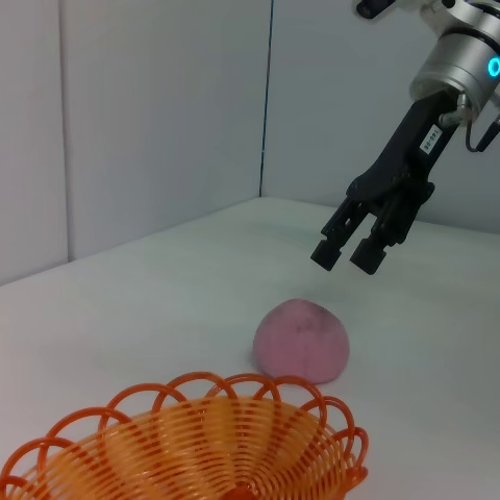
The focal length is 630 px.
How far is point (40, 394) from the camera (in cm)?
38.5
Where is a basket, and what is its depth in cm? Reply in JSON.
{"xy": [225, 445], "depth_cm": 31.7}
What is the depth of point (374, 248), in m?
0.42
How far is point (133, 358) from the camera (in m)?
0.43
